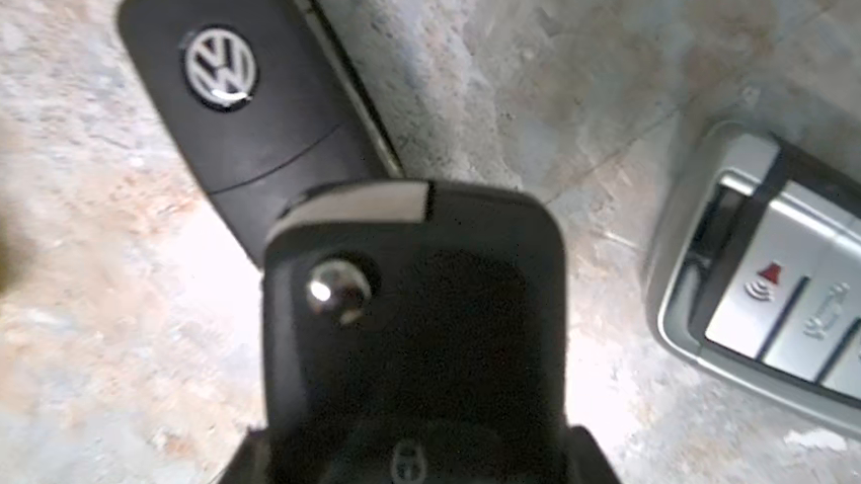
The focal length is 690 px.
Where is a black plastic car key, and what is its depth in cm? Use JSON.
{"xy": [250, 82], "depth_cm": 12.1}
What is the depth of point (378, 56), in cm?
13.2
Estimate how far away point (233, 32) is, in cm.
12.0
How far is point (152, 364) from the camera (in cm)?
15.2
